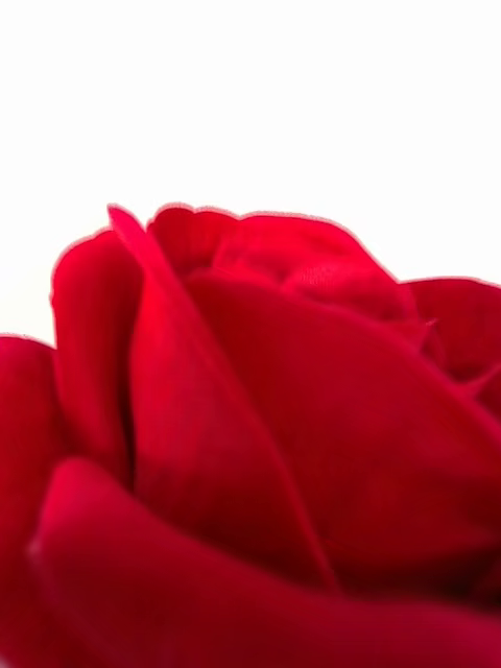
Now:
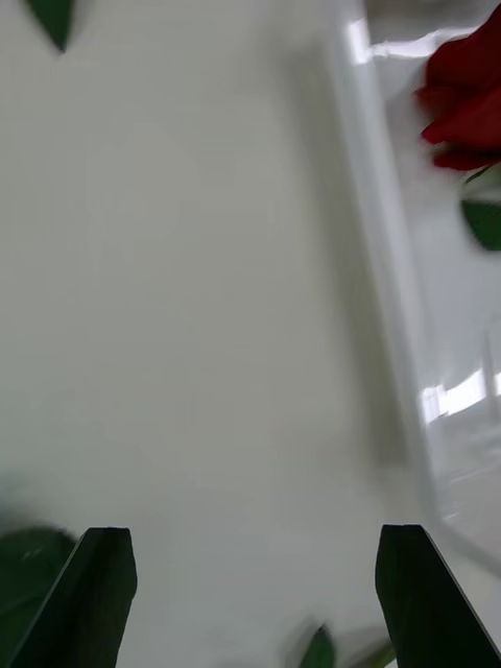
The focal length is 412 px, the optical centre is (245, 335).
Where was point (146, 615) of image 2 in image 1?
out of view
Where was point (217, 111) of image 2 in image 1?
out of view
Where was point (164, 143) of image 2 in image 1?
out of view
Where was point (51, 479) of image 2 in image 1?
out of view
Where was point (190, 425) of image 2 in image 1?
out of view
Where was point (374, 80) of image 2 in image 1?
out of view
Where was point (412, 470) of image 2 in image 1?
out of view
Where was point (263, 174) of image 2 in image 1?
out of view
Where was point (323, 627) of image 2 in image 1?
out of view
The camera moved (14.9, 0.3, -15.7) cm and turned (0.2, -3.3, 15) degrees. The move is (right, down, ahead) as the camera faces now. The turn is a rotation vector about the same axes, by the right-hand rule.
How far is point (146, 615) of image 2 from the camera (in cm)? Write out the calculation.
Match in image 1: out of view, so can't triangulate
Estimated depth ~ 29.7 cm
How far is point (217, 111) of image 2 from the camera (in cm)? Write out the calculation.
Match in image 1: out of view, so can't triangulate
Estimated depth ~ 23.2 cm
